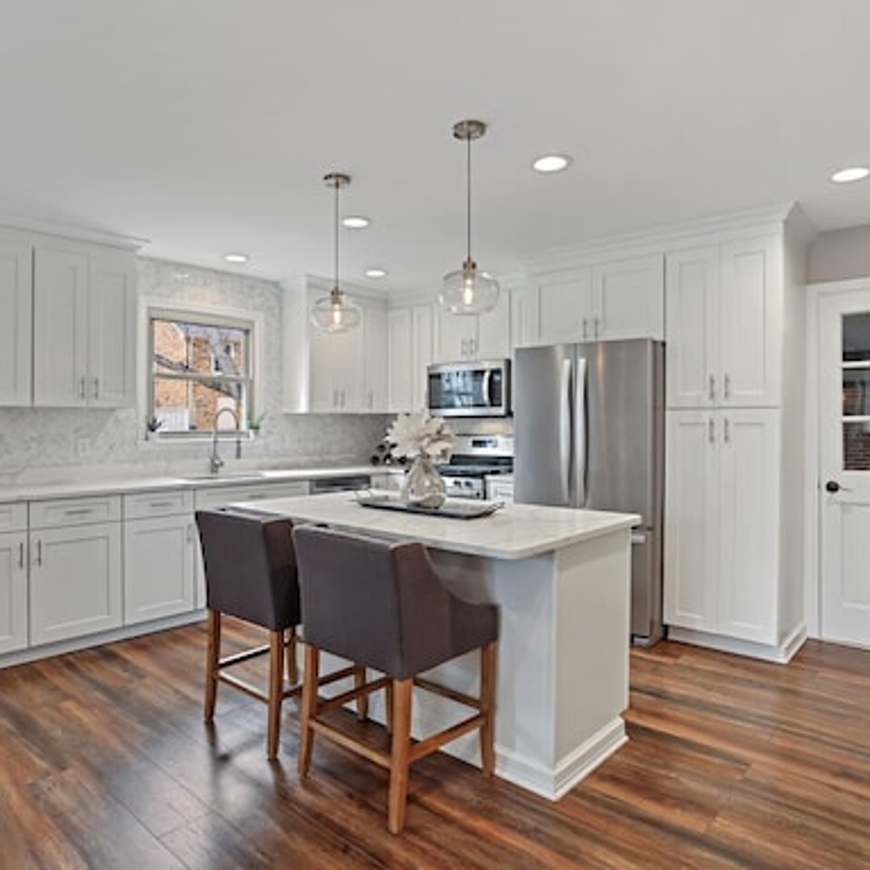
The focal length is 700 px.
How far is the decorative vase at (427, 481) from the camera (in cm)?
306.8
